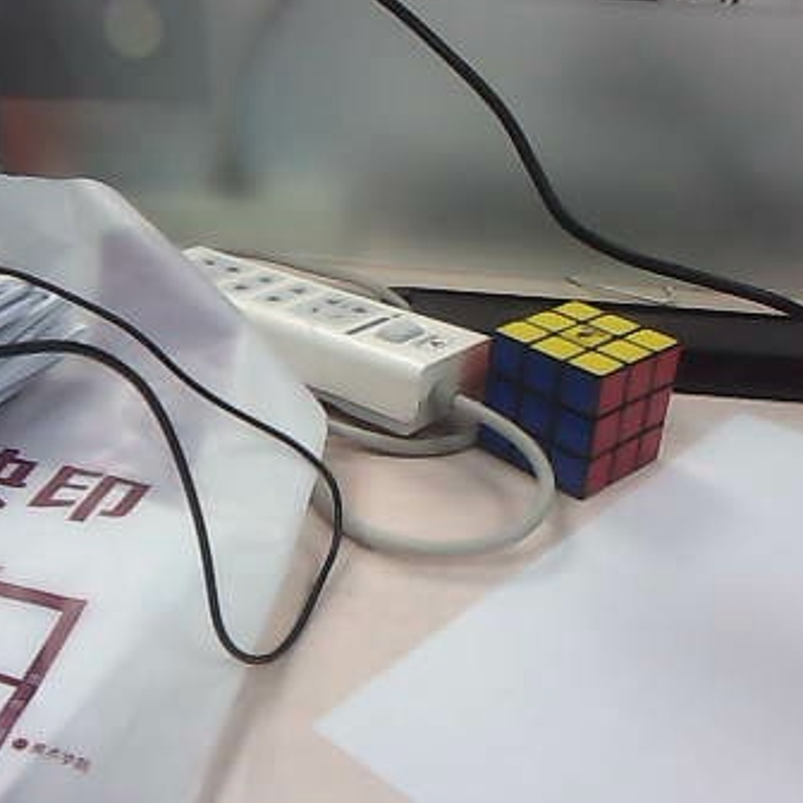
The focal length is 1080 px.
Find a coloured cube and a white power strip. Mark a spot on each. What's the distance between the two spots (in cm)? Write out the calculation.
Coloured cube: at (584, 376), depth ≈ 42.8 cm
White power strip: at (388, 364), depth ≈ 46.1 cm
Difference across the image ≈ 7.7 cm
Depth difference = 46.1 − 42.8 = 3.3 cm
Total distance = √(difference across the image² + depth difference²) = √(7.7² + 3.3²) = 8.4 cm
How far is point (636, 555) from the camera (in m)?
0.41
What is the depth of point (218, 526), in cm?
37.1
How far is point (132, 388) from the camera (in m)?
0.44
